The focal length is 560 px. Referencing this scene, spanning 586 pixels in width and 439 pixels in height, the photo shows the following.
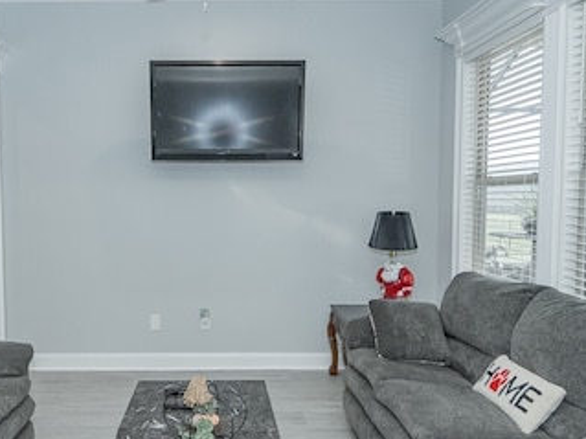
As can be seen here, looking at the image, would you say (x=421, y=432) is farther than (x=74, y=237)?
No

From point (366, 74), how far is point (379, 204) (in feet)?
3.38

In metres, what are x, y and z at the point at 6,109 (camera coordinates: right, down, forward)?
(-2.26, -0.87, 4.16)

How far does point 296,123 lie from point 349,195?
739 millimetres

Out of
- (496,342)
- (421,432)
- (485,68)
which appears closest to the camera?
(421,432)

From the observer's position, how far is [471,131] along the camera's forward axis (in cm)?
430

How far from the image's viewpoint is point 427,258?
472 cm

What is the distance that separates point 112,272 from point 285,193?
4.97 ft

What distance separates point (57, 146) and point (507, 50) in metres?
3.26

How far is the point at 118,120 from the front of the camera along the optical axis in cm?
429

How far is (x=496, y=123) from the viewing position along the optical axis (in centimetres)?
396

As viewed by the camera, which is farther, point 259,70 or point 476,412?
point 259,70

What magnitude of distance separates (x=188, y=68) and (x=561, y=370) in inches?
120

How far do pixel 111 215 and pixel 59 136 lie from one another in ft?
2.43

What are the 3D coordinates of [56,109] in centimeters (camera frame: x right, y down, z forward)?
(-187, -87, 422)

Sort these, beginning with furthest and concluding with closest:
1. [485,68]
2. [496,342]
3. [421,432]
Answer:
[485,68]
[496,342]
[421,432]

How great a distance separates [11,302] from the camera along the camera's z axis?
4230 mm

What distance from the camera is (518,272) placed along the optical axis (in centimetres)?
368

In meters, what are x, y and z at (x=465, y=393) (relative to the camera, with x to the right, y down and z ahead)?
(0.78, 0.81, 2.73)

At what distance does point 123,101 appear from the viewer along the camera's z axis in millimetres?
4293

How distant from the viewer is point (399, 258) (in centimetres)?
468

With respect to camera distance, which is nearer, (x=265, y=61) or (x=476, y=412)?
(x=476, y=412)

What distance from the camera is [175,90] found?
4.15 meters
